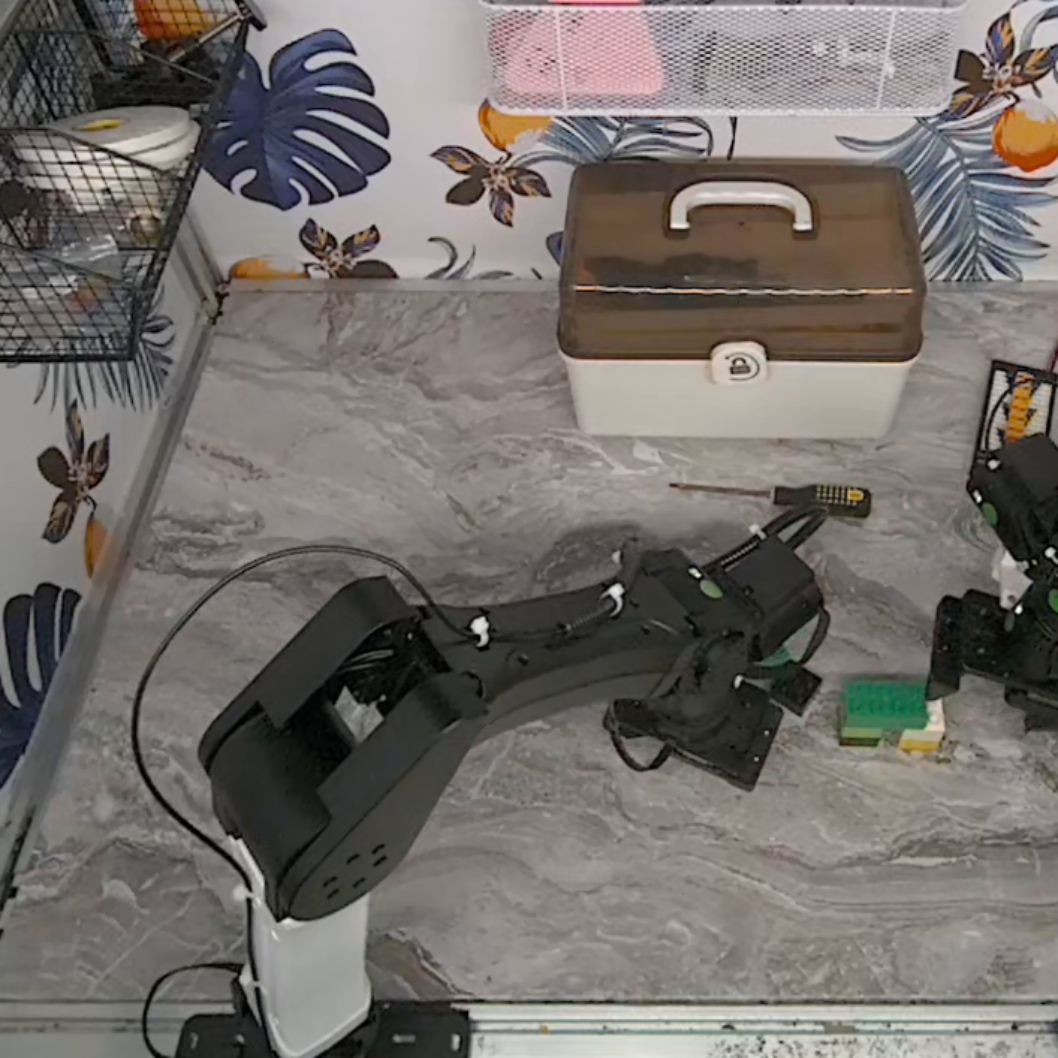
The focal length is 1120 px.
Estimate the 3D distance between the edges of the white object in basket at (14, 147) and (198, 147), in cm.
12.2
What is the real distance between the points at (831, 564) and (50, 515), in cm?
69.8
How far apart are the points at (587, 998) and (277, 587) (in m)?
0.444
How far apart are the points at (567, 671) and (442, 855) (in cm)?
38.8
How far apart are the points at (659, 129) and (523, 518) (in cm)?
41.1
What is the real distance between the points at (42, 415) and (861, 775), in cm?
76.9
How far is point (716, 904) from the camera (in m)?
0.832
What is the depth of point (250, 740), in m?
0.504
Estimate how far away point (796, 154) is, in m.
1.133
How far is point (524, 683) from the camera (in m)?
0.535
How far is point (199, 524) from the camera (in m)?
1.046
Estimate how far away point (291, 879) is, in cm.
47.3
